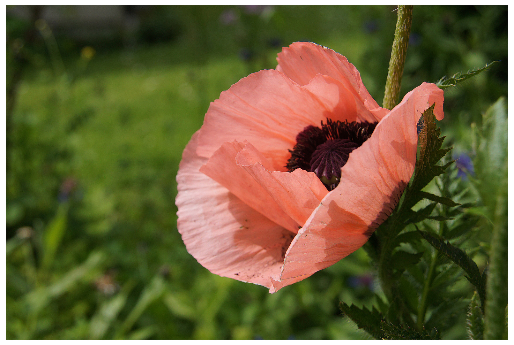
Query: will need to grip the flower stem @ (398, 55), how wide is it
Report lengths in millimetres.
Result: 6 mm.
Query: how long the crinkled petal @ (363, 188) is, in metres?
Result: 0.102 m.
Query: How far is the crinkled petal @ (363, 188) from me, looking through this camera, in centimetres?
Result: 21.2 cm.
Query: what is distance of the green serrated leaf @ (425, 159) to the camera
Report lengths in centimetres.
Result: 22.0 cm.
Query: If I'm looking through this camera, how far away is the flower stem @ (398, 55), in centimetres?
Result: 22.7 cm.
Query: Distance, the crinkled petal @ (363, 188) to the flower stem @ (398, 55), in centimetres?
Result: 6.3 cm.
